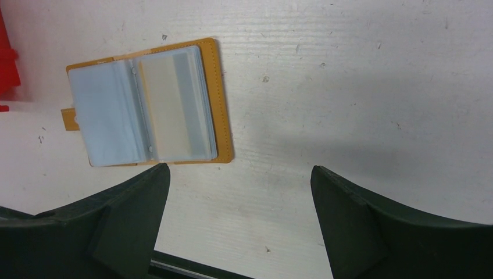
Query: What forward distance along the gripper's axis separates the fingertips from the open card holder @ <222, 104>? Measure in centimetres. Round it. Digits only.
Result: 7
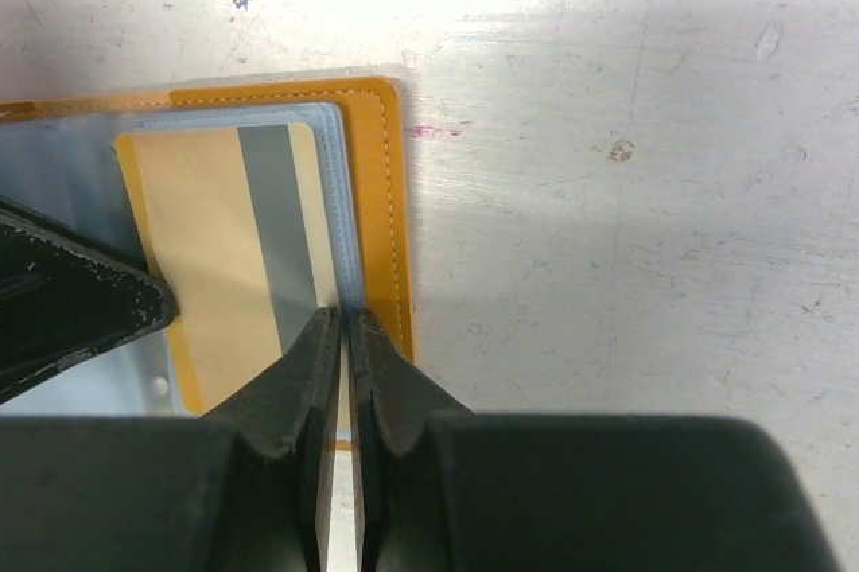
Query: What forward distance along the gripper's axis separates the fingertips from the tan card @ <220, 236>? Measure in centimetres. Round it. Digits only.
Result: 2
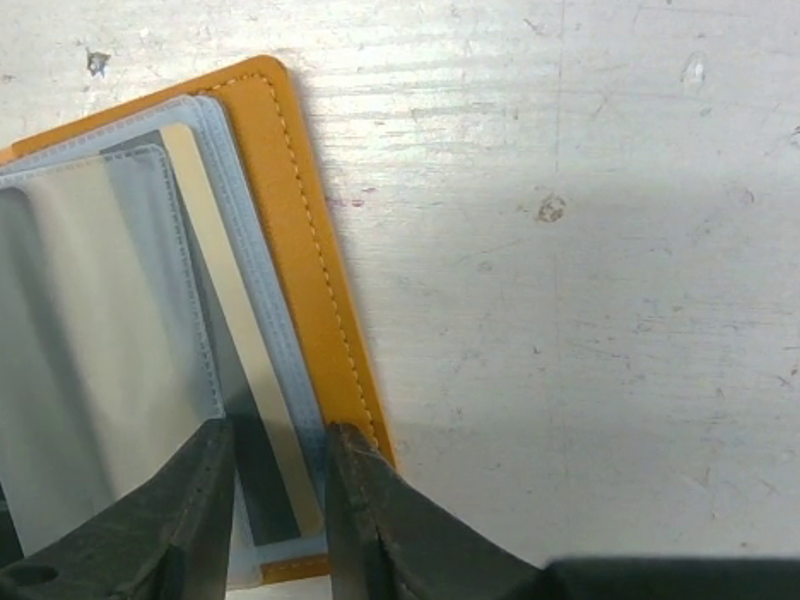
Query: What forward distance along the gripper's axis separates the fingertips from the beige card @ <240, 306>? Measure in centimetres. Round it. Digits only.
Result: 2
